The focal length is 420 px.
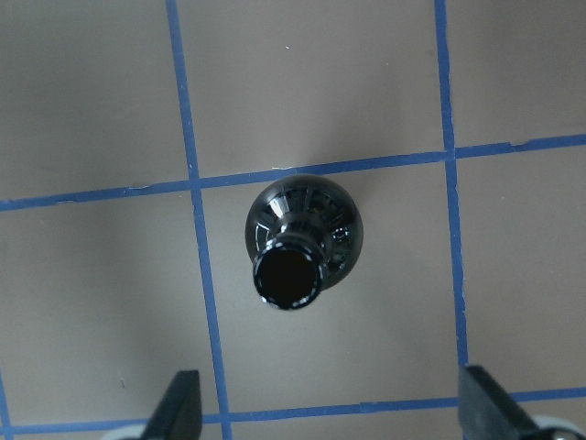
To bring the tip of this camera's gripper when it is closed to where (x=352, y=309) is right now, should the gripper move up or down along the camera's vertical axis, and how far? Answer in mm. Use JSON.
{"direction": "down", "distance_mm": 29}

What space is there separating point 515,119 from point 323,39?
0.618 feet

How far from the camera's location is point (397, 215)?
1.307 feet

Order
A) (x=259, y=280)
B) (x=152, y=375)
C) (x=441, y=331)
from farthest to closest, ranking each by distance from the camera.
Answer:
1. (x=152, y=375)
2. (x=441, y=331)
3. (x=259, y=280)

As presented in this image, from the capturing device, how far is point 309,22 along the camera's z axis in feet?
1.263

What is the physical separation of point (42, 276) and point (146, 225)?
4.91 inches

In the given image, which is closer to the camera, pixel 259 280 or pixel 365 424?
pixel 259 280

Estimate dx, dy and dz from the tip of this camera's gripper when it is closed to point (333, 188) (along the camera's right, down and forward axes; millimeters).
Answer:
(10, -77, 94)

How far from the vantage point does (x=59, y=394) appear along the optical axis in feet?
1.457

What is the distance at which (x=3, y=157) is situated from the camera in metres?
0.420

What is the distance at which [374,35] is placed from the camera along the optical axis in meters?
0.382

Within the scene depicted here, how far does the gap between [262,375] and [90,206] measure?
0.240 metres

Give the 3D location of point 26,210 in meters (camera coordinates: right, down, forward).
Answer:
(-0.274, -0.007, 0.424)

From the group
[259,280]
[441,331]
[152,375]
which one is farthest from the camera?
[152,375]

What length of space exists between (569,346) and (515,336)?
0.166 feet

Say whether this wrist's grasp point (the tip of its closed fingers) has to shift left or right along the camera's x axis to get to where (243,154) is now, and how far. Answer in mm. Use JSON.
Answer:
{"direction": "left", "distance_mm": 63}

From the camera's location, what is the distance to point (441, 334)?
0.408 metres

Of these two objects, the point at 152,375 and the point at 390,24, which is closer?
the point at 390,24

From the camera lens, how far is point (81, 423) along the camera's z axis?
1.464 ft

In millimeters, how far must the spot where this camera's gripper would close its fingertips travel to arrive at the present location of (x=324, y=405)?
295

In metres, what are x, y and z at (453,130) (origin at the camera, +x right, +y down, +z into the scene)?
(0.142, -0.079, 0.386)

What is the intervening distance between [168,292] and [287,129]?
7.84 inches

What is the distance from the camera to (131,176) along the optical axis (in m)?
0.413

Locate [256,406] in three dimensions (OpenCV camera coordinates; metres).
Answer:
(-0.042, 0.192, 0.430)

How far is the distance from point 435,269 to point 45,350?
1.332ft

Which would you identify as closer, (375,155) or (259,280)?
(259,280)

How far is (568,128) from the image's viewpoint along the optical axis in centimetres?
37.9
